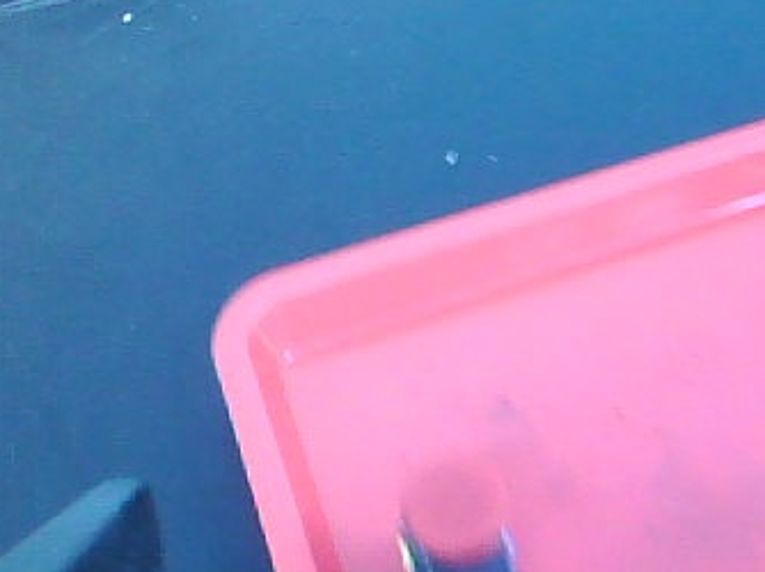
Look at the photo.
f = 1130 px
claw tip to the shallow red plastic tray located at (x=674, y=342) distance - 0.400 metres
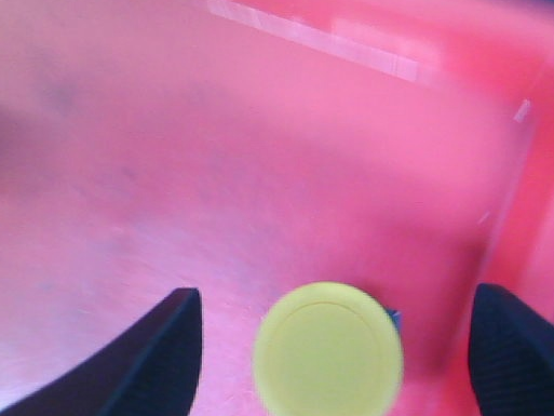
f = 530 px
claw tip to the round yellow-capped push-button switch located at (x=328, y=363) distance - 0.025 metres
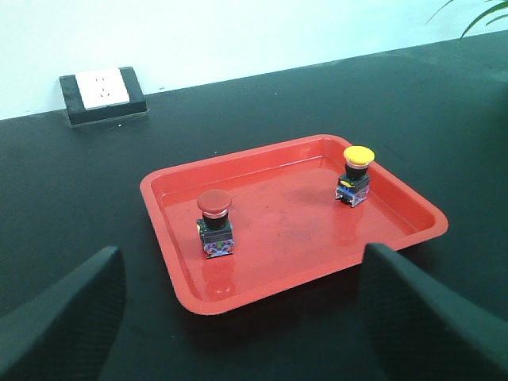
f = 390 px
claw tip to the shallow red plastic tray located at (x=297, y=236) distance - 0.377 metres
